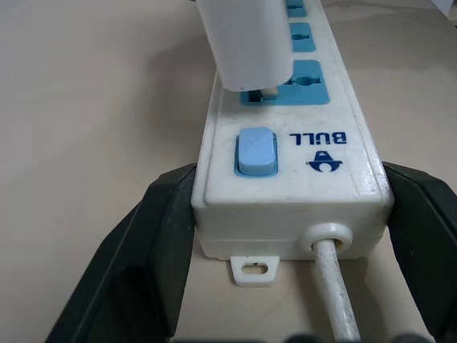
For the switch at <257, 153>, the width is 12 mm.
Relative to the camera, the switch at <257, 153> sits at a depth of 92 mm.
